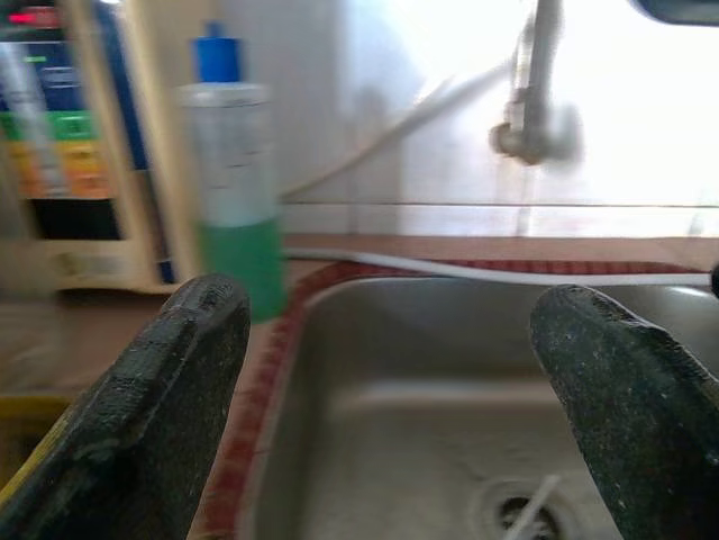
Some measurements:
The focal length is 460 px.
Please determine whether the point at (7, 26) is closer to the camera than the point at (364, 228). (yes/no)
Yes.
Distance from camera: which is greater, the point at (330, 423) or the point at (183, 425)? Tell me briefly.
I think the point at (330, 423).
Checking: how far is the point at (675, 167) from the point at (364, 228)? Tell me briefly.
Just about 34.3 cm.
what's the real distance the point at (183, 425) to the point at (56, 176)
Tell me briefly.
That's roughly 32.3 cm.
Judging by depth only, is the point at (56, 176) nearer to the viewer than the point at (675, 167)? (yes/no)
Yes.
